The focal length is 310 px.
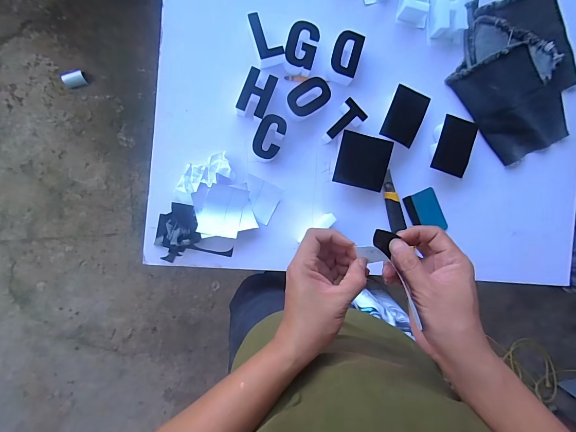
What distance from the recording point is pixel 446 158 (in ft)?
1.989

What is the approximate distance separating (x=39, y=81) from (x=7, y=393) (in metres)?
1.269

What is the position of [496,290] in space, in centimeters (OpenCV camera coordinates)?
(103.9, 37.1, 153.2)

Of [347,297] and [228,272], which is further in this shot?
[228,272]

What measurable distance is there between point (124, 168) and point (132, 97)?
0.979 ft

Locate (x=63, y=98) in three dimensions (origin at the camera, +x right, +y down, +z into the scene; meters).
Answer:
(-0.929, -0.487, 1.269)

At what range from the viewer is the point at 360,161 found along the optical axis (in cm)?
59.6

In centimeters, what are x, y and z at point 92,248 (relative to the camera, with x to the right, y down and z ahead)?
(-80.5, 13.5, 126.5)

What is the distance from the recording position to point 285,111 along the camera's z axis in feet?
2.022

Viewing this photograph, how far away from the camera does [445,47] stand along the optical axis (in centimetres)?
64.0

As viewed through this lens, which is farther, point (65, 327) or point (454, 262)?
point (65, 327)

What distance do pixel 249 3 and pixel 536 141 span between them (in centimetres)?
66.8

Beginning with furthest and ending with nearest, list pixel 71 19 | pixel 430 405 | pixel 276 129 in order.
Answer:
1. pixel 71 19
2. pixel 276 129
3. pixel 430 405

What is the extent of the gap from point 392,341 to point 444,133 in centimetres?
41.1

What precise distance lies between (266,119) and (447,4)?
1.400ft

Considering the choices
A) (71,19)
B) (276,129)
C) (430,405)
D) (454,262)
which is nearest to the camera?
(430,405)

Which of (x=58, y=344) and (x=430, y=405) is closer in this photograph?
(x=430, y=405)

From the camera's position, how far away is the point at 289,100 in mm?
578

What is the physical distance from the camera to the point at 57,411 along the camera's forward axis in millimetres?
1239

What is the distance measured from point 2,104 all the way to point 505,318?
96.86 inches

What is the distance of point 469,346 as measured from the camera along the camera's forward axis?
0.949 feet

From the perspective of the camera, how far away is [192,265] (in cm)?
57.7

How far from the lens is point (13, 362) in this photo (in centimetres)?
124.0
